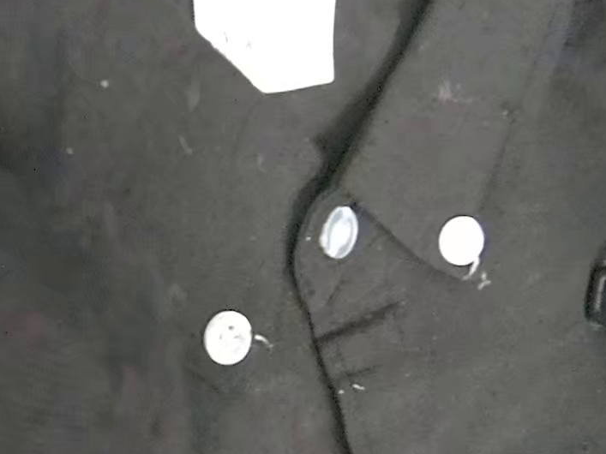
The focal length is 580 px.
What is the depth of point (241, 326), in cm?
13.5
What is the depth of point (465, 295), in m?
0.153
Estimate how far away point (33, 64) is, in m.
0.113
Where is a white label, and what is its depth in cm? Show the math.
Pixel: (265, 8)
Endpoints: (194, 16), (336, 9)
Apparent span = √((336 - 194)² + (16 - 9)²) = 142 px
Real span ≈ 3.2 cm
Depth = focal length · real span / apparent span = 580 · 3.2 / 142 = 13.1 cm
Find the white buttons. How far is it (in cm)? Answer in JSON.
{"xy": [226, 337], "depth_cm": 13.4}
